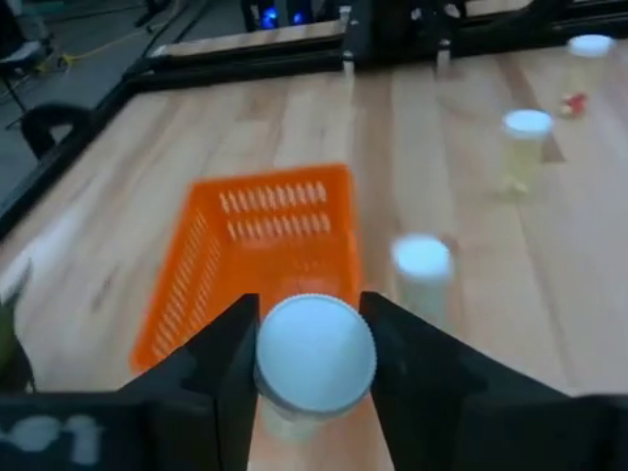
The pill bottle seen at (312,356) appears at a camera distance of 86 mm.
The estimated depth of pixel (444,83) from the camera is 466 mm.
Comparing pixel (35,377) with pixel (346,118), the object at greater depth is pixel (346,118).
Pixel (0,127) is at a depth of 2684 mm.
